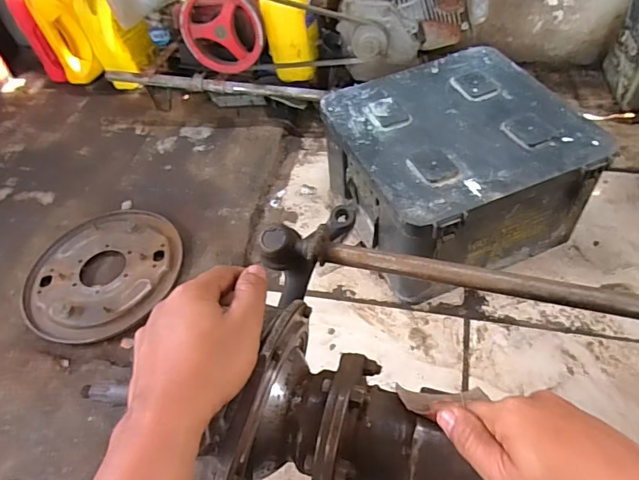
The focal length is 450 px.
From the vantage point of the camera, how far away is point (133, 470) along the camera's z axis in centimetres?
22.6

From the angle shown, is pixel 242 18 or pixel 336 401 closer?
pixel 336 401

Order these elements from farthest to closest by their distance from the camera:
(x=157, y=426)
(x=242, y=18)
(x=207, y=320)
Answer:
1. (x=242, y=18)
2. (x=207, y=320)
3. (x=157, y=426)

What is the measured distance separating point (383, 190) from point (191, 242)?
0.42 metres

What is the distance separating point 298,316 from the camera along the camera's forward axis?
1.384ft

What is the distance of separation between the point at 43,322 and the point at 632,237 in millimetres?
1085

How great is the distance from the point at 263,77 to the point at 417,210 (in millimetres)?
703

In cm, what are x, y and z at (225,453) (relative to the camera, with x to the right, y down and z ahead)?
(-6.6, 15.0, 31.9)

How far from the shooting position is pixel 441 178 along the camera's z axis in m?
0.68

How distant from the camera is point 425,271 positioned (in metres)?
0.44

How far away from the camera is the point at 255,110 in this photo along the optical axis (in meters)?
1.13

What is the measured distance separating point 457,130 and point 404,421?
53.6cm

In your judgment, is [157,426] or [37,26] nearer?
[157,426]

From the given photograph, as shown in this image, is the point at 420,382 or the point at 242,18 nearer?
the point at 420,382

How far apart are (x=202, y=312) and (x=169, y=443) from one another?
78 mm

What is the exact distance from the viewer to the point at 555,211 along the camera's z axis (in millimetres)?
747

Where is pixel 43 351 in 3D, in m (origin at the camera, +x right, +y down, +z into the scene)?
(-0.469, 0.190, 0.771)

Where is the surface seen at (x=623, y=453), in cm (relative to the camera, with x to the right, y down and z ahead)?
(15.9, 11.2, 23.7)

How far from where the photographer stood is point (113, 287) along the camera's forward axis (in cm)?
83.6

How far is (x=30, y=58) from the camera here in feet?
4.42

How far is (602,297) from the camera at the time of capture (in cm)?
39.9

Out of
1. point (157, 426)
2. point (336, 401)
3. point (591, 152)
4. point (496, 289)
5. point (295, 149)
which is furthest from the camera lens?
point (295, 149)

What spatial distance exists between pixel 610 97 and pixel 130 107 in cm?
117.6
